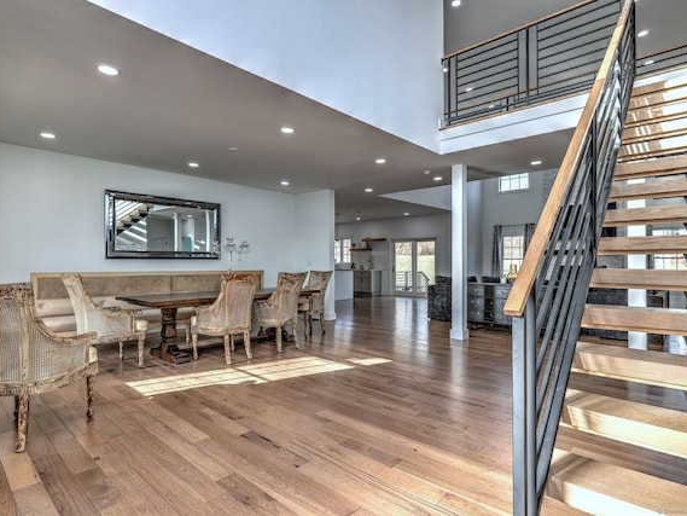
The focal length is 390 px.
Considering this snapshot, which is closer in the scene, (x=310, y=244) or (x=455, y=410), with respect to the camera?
(x=455, y=410)

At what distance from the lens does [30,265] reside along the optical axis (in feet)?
16.2

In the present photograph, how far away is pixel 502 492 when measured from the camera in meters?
1.88

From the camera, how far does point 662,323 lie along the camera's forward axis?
6.06ft

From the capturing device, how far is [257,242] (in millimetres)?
7541

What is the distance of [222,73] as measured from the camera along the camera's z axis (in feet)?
9.70

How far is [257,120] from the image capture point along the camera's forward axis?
392 cm

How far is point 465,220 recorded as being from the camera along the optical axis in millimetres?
5809

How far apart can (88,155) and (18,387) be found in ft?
13.0

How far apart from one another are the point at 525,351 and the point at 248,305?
3.61 metres

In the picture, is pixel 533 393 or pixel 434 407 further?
pixel 434 407

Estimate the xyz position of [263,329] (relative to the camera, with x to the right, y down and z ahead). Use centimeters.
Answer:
(-122, 109, 598)

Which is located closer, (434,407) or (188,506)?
(188,506)

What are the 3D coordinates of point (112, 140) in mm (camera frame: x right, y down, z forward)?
(-2728, -1384, 4601)

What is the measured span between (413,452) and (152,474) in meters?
1.40

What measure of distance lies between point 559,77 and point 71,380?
29.9ft

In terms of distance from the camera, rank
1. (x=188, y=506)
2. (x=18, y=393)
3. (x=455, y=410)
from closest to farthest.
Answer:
(x=188, y=506) → (x=18, y=393) → (x=455, y=410)

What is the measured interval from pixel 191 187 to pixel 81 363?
442cm

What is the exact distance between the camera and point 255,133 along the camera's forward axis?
4.34 meters

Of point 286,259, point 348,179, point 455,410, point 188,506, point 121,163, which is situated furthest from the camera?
point 286,259

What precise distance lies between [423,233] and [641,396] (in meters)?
9.35

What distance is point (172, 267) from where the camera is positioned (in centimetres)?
634

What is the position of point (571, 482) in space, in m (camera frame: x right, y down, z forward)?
(0.84, 0.83, 1.48)
